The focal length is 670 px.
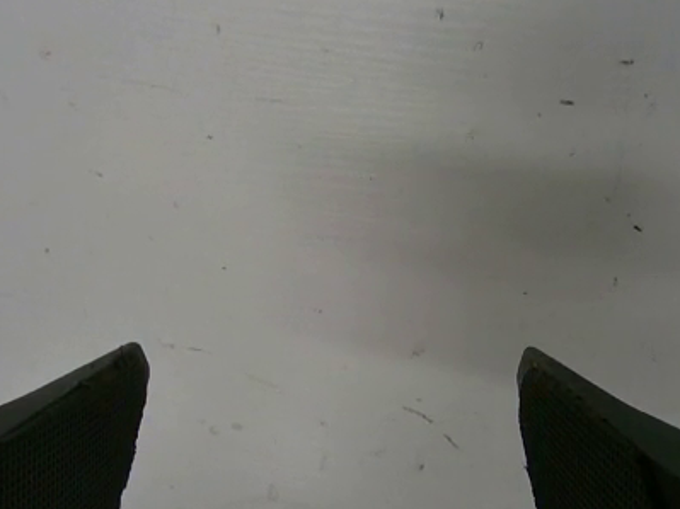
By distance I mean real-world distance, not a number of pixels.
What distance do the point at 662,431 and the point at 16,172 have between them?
302 mm

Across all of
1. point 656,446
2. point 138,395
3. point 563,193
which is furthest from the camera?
point 563,193

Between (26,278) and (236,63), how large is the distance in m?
0.174

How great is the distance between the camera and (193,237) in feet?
0.997

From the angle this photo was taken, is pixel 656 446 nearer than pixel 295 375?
Yes

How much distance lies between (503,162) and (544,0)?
0.057 m

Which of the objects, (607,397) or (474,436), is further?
(474,436)

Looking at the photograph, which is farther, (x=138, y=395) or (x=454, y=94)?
(x=454, y=94)

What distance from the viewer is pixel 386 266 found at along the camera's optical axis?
0.931 feet

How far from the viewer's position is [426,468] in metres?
0.337

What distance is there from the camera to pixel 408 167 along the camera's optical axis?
0.259 m

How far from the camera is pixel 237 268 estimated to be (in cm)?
30.5

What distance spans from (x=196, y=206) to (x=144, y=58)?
0.064m

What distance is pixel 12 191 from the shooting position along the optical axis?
0.320 meters

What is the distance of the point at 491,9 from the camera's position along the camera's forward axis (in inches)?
8.77

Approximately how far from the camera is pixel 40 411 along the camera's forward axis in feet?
0.338

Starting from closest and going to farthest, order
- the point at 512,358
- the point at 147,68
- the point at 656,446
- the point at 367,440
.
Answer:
1. the point at 656,446
2. the point at 147,68
3. the point at 512,358
4. the point at 367,440

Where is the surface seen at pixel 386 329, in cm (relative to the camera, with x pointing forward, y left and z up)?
(30.0, -2.1, -3.4)

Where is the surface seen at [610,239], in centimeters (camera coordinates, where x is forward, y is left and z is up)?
(25.0, -10.3, 0.6)

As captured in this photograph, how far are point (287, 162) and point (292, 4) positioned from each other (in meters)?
0.061

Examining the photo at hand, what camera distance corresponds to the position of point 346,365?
0.317 m

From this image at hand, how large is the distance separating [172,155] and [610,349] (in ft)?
0.659

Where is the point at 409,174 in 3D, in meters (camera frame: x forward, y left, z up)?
(0.260, -0.027, 0.031)
